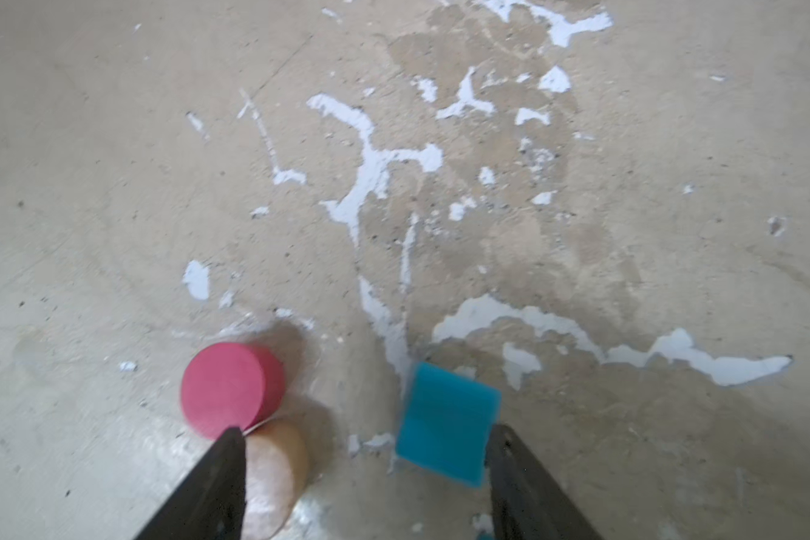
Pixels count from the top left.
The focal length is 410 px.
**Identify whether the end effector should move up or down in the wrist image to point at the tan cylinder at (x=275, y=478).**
Down

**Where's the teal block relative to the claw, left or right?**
Right

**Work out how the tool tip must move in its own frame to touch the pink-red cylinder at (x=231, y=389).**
0.044 m to the left, 0.025 m down and 0.040 m forward

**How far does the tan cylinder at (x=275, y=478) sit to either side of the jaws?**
0.028 m to the left

